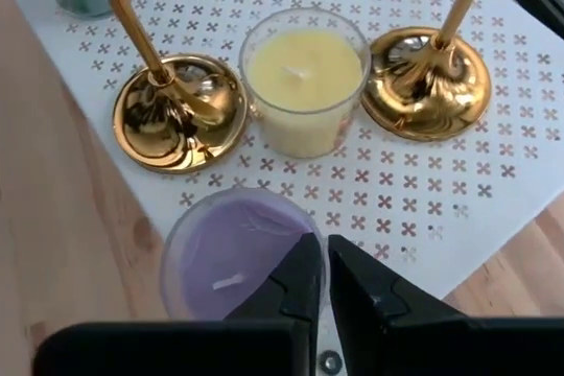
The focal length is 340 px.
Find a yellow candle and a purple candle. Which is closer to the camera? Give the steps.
Yellow candle: at (304, 69), depth ≈ 13.6 cm
Purple candle: at (234, 235), depth ≈ 11.4 cm
Comparison: 11.4 < 13.6
Closer: purple candle
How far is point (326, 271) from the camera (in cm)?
10.2
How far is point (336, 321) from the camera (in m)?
0.09
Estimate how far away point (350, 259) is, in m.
0.09
